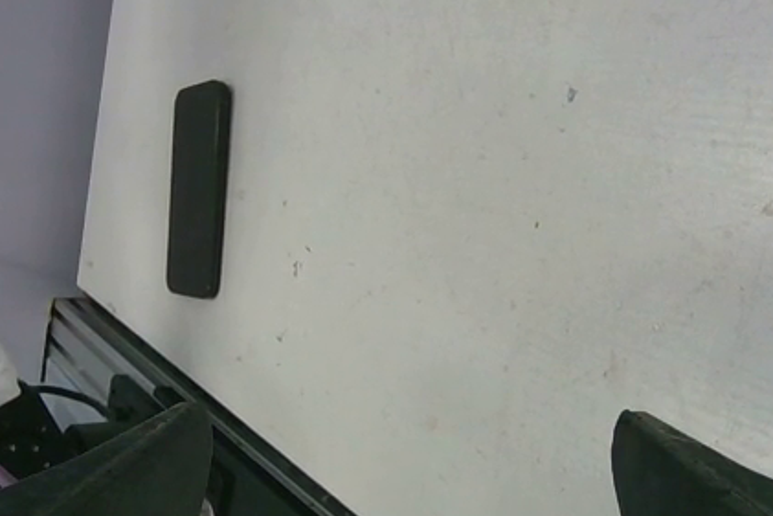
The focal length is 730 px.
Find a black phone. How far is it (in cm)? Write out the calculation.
Pixel: (202, 112)
Edge pixels: (190, 294), (205, 83)
Apparent span = √((205 - 190)² + (294 - 83)²) = 212 px
Actual span ≈ 14.4 cm
Depth = focal length · actual span / apparent span = 730 · 14.4 / 212 = 49.6 cm
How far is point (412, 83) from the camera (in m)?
0.352
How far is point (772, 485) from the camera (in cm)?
10.1
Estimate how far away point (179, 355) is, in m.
0.533
